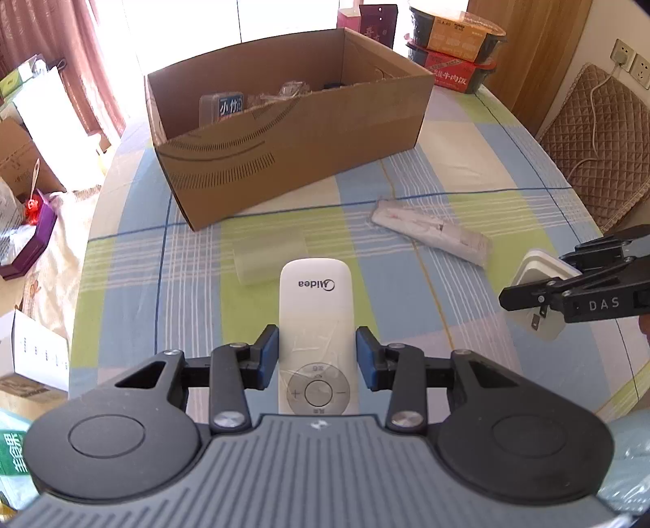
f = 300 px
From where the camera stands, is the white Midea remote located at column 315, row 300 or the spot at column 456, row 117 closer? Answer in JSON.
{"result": "white Midea remote located at column 315, row 300"}
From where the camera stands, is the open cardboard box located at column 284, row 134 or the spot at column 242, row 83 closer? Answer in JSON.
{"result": "open cardboard box located at column 284, row 134"}
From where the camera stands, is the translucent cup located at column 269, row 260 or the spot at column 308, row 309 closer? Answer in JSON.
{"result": "spot at column 308, row 309"}
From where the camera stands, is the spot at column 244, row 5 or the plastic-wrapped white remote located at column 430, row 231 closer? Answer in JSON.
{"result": "plastic-wrapped white remote located at column 430, row 231"}
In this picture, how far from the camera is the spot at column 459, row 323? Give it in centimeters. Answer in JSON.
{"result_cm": 28.4}
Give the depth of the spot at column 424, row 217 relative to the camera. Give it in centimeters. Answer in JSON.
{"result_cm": 34.0}
